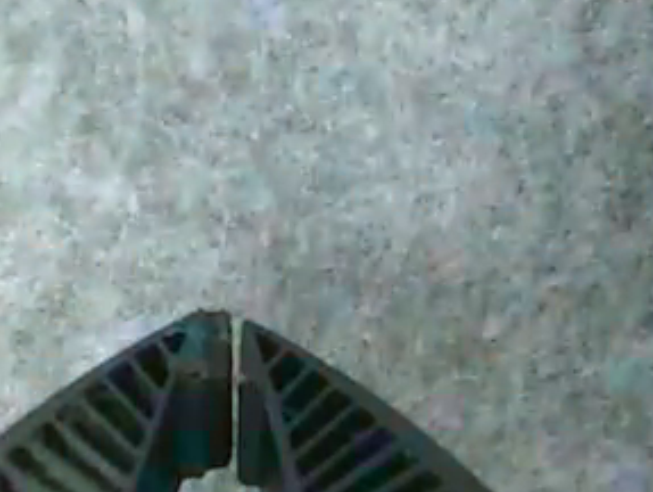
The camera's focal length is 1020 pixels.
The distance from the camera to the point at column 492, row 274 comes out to 14.0 centimetres.
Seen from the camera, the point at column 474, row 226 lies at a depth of 14.0 centimetres.
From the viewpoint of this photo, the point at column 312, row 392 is 11.9 centimetres away.
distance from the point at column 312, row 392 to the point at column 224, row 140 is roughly 4.0 centimetres
